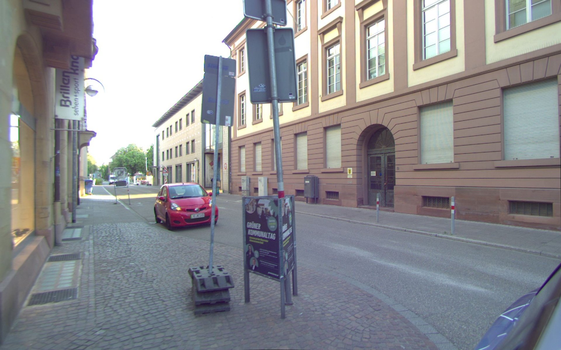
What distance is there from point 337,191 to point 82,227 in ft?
36.0

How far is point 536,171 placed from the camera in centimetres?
821

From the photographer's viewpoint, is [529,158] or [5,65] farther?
[529,158]

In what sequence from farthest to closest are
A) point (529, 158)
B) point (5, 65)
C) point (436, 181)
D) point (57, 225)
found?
point (436, 181), point (529, 158), point (57, 225), point (5, 65)

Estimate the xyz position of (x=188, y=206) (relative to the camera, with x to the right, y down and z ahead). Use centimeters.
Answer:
(-278, 106, 907)

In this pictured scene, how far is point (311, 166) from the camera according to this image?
54.3 feet

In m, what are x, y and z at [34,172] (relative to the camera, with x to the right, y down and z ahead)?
(-4.75, 0.01, 5.69)

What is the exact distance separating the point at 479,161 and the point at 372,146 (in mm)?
5546

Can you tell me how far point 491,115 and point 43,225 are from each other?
12.1 metres

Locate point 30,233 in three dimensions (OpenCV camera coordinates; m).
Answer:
(-4.62, 1.12, 5.44)

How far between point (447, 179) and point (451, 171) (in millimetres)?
320

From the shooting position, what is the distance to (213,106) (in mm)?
3700

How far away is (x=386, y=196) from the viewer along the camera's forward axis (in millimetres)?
13110

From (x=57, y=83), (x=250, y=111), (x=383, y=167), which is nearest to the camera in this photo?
(x=57, y=83)

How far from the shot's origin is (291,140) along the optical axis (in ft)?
59.8

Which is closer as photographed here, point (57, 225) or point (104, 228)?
point (57, 225)

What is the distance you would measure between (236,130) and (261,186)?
6775 millimetres

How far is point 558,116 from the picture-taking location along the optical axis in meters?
7.96

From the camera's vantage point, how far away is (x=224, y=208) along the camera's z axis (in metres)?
14.7

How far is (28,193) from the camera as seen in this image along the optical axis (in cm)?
567

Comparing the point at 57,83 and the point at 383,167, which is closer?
the point at 57,83

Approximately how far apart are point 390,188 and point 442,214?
2.85 meters

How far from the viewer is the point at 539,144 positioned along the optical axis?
834 centimetres
